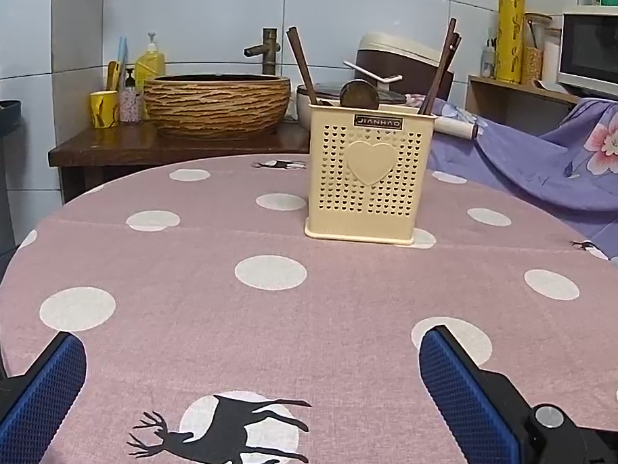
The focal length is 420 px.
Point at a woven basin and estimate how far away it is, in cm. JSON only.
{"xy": [200, 106], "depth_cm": 90.5}
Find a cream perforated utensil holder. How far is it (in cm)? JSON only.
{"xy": [369, 158], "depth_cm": 43.9}
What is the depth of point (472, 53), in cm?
129.2
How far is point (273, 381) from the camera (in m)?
0.267
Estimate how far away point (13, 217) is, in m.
1.004
